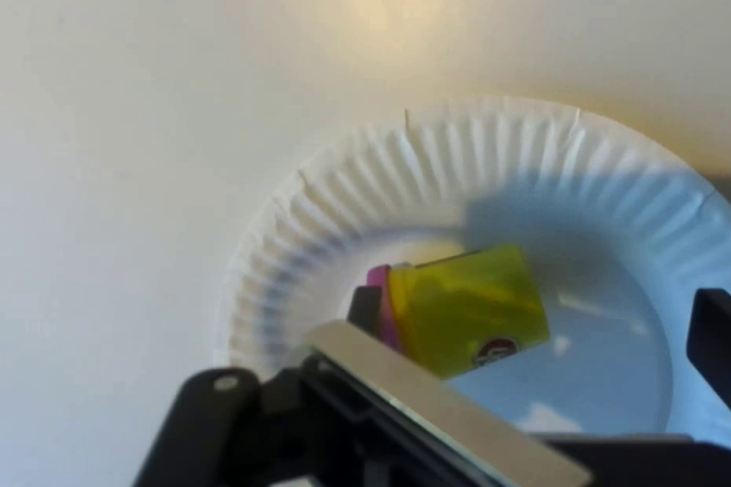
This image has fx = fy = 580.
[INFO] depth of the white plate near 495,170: 21.3 cm
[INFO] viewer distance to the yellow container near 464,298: 18.8 cm
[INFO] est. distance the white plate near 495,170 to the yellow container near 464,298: 5.2 cm
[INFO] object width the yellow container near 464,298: 4.8 cm
